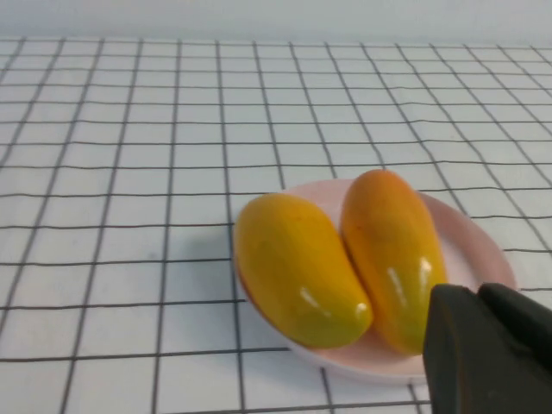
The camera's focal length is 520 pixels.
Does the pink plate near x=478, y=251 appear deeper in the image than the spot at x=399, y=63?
No

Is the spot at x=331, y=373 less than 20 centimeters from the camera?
No

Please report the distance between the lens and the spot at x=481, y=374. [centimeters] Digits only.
7.8

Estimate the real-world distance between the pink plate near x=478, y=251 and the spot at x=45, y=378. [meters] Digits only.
0.295

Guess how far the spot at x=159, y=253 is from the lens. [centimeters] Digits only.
37.8

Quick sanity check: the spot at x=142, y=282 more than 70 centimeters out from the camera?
No

